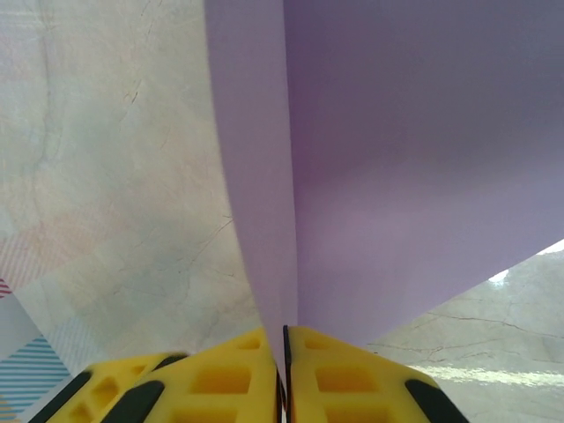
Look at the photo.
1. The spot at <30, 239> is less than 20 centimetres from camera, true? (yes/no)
No
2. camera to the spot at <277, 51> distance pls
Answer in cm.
Looks like 12.3 centimetres.
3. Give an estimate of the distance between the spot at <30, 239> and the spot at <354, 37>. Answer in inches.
Straight line: 15.7 inches.
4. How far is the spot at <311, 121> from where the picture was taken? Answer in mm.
Somewhere near 128 millimetres.
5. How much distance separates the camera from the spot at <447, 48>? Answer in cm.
Looks like 9.6 centimetres.
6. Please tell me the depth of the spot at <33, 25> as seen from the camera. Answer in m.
Estimated at 0.197 metres.
